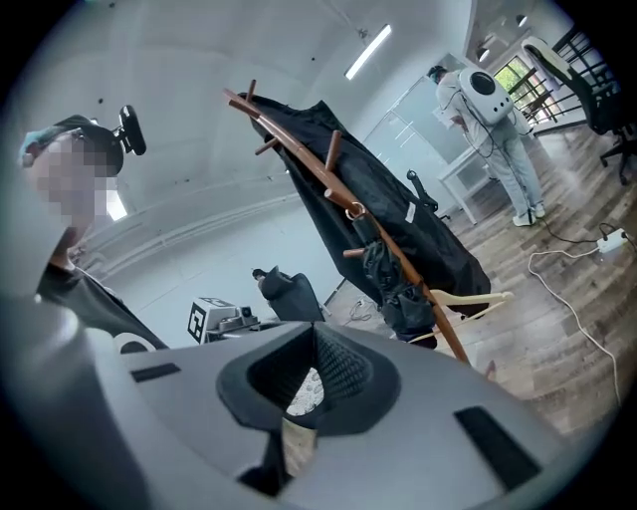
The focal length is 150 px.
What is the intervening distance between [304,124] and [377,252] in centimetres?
40.2

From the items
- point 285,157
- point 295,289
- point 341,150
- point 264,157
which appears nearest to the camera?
point 341,150

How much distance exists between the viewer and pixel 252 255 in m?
3.15

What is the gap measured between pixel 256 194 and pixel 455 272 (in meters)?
4.01

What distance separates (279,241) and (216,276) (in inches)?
65.05

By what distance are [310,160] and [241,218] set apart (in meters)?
3.54

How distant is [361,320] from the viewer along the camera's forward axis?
6.314 ft

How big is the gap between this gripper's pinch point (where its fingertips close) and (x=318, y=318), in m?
0.83

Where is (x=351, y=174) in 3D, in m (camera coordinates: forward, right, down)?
(0.317, 0.075, -0.177)

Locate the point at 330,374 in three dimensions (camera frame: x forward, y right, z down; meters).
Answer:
(0.081, 0.008, 0.078)

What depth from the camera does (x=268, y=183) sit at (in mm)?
3791

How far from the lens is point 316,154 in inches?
13.62

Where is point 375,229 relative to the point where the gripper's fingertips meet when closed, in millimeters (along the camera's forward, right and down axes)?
(174, 118, -97)

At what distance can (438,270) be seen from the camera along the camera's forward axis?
286mm

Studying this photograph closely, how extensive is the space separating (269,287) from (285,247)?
8.958 feet

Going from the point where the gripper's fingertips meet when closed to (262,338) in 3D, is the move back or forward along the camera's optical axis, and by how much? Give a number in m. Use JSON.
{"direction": "back", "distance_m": 0.028}

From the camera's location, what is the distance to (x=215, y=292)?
2.47 m

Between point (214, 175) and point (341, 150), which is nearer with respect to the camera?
point (341, 150)

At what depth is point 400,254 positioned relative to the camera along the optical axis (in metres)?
0.31

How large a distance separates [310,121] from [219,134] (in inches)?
119.28

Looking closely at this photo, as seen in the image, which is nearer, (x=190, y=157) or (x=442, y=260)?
(x=442, y=260)

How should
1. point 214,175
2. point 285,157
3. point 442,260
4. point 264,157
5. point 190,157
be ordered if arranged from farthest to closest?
point 264,157, point 214,175, point 190,157, point 285,157, point 442,260

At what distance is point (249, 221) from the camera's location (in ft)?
11.32

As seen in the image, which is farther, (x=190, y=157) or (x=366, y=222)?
(x=190, y=157)

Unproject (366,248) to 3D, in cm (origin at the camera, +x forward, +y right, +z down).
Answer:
(28.6, 9.4, -0.8)

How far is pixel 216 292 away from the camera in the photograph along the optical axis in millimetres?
2475

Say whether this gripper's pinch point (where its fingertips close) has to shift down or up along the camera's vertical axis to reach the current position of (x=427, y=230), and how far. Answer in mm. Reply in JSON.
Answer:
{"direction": "up", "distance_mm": 100}
